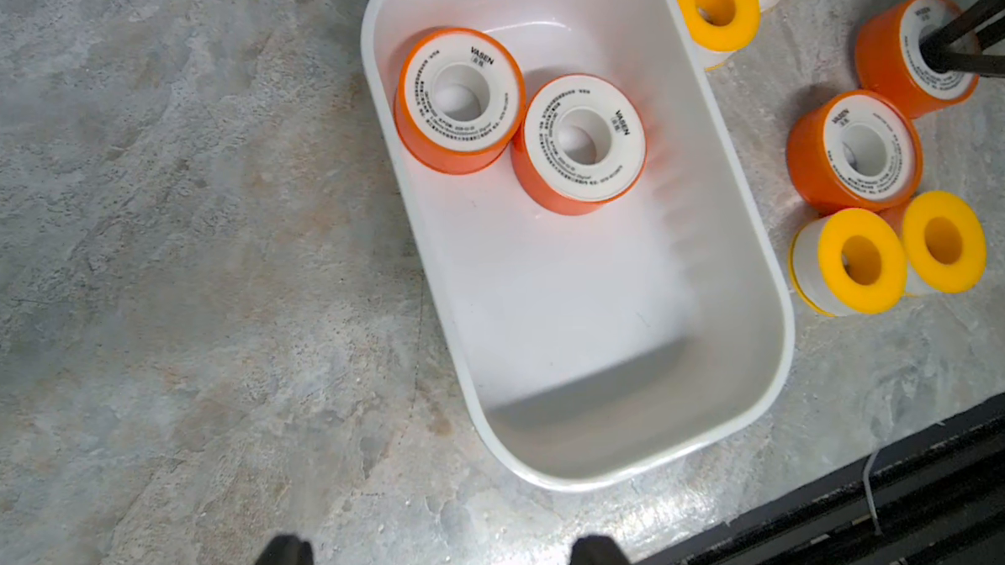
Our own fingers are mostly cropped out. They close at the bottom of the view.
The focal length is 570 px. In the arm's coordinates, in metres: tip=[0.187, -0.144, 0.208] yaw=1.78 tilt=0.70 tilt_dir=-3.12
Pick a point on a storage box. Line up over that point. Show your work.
Storage box: pixel (570, 325)
Where the gripper would land: (384, 429)
Error right in the picture ≈ 0.101 m
Error up in the picture ≈ 0.049 m
Picture right, in the arm's axes = (cos(yaw), sin(yaw)) = (cos(1.78), sin(1.78)) = (-0.208, 0.978)
Picture up, in the arm's axes = (-sin(yaw), cos(yaw)) = (-0.978, -0.208)
Move = error right · picture right + error up · picture up = 0.101 · (-0.208, 0.978) + 0.049 · (-0.978, -0.208) = (-0.069, 0.089) m
Goal = tip + move = (0.187, -0.144) + (-0.069, 0.089) = (0.118, -0.055) m
Distance to move = √((-0.069)² + 0.089²) = 0.113 m
Lined up before the move (within 0.02 m)? 0.113 ≥ 0.02, so no
